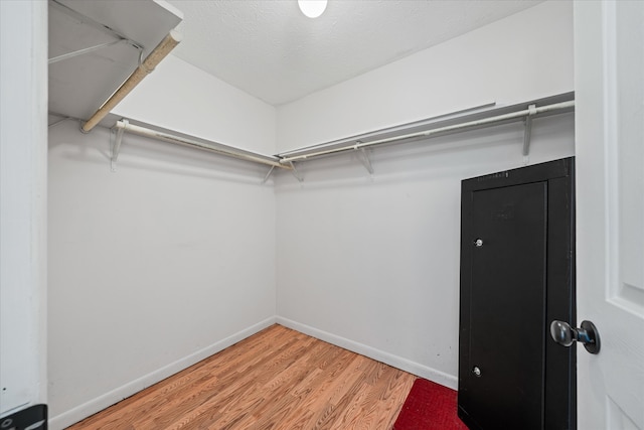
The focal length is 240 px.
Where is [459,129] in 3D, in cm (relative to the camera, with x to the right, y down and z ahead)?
(92, -57, 159)

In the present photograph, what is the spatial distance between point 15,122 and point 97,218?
5.06ft

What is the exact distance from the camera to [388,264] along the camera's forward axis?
202cm

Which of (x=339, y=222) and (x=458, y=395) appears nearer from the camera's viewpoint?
(x=458, y=395)

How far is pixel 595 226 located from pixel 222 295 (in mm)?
2432

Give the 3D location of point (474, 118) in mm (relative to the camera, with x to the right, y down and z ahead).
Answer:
(962, -610, 1500)

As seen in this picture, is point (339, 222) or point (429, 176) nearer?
point (429, 176)

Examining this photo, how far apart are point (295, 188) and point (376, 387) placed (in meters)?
1.91

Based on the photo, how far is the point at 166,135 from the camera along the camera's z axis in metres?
1.68

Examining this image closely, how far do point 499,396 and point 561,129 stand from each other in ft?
5.03

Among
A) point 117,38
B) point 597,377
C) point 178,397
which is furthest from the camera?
point 178,397

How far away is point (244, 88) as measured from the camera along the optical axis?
2373 millimetres

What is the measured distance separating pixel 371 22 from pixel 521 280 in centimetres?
178

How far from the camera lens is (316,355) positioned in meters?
2.13

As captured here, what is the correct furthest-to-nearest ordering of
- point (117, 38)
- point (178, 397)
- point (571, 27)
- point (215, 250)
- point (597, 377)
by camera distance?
1. point (215, 250)
2. point (178, 397)
3. point (571, 27)
4. point (117, 38)
5. point (597, 377)

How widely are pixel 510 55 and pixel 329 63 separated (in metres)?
1.28

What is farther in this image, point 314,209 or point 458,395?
point 314,209

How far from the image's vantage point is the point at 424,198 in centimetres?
186

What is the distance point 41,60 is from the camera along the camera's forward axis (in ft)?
1.38

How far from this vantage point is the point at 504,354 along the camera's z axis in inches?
47.4

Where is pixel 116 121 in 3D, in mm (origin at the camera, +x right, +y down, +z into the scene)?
(-1301, -592, 1503)

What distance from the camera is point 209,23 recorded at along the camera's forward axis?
1.61 meters

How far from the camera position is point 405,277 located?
1935 mm
